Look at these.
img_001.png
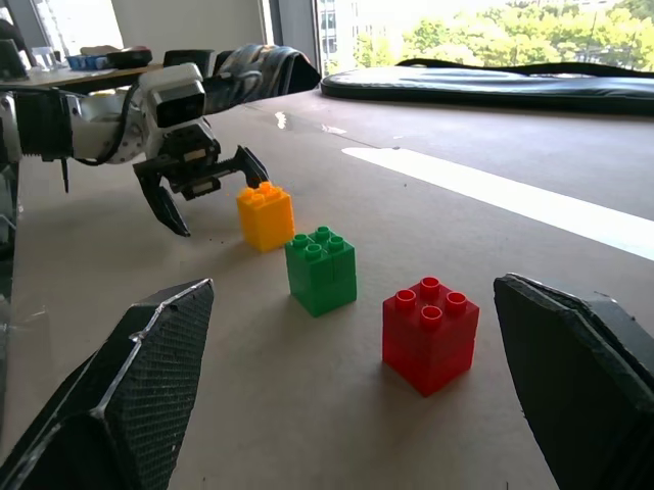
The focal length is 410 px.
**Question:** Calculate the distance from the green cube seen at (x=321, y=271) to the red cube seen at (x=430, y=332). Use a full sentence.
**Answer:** The straight-line distance between the green cube seen at (x=321, y=271) and the red cube seen at (x=430, y=332) is 76 mm.

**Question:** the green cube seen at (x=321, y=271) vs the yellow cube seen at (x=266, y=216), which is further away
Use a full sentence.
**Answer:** Comparing how far the green cube seen at (x=321, y=271) and the yellow cube seen at (x=266, y=216) are from the camera, the farther is the yellow cube.

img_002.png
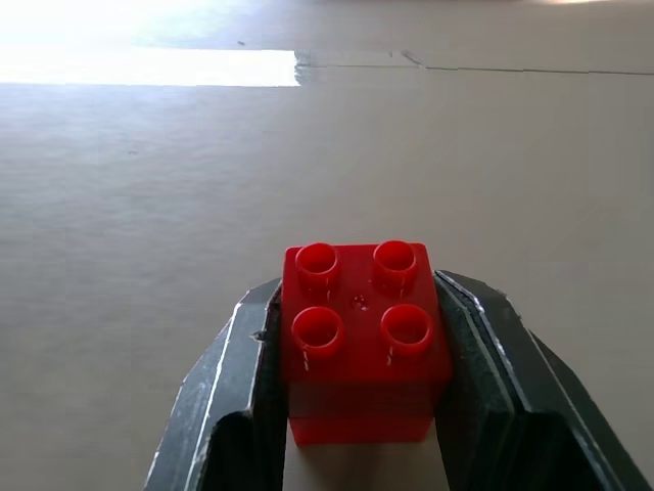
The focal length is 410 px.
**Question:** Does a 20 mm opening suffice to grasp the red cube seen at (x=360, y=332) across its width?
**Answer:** no

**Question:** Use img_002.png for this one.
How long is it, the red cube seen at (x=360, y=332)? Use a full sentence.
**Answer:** The length of the red cube seen at (x=360, y=332) is about 43 mm.

